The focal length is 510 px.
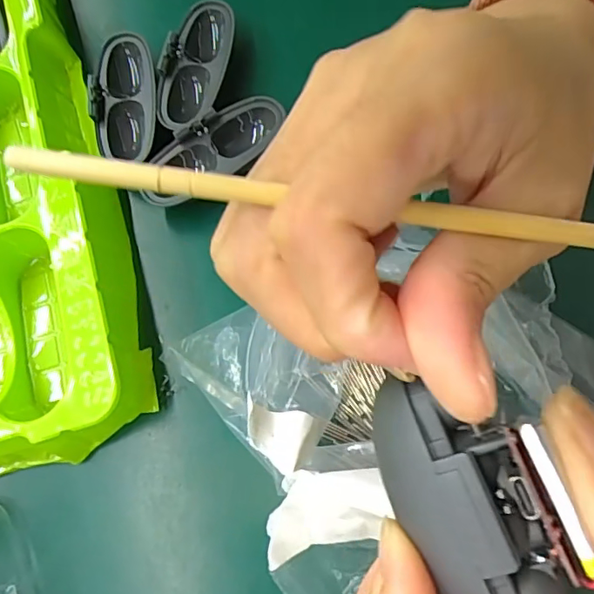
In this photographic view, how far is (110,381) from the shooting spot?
17.3 centimetres

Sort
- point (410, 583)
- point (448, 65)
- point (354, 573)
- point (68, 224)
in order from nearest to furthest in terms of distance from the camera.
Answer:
1. point (448, 65)
2. point (410, 583)
3. point (354, 573)
4. point (68, 224)

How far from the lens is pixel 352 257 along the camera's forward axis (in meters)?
0.09

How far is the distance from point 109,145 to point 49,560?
0.17 m

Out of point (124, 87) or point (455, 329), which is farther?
point (124, 87)

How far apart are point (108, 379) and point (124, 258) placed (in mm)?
61

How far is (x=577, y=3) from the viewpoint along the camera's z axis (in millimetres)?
152

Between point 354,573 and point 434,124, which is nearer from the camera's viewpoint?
point 434,124

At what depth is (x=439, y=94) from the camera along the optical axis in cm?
9.0

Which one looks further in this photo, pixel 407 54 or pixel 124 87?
pixel 124 87

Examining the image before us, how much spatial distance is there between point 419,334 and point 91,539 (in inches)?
6.82

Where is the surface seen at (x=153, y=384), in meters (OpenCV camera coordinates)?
(-0.055, 0.034, 0.198)

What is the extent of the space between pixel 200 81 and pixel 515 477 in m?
0.20

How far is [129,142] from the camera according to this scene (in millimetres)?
219

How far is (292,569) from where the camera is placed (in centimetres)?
15.6

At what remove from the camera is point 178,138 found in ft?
0.70

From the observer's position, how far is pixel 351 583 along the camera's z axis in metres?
0.16

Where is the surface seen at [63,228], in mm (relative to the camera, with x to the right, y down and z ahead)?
(-86, -25, 188)

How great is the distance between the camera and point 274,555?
156 millimetres

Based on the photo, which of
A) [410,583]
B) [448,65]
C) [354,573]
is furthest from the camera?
[354,573]

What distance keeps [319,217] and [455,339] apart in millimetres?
33

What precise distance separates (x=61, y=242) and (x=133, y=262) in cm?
3.3

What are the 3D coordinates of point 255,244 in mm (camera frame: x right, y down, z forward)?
(-8, -11, 105)
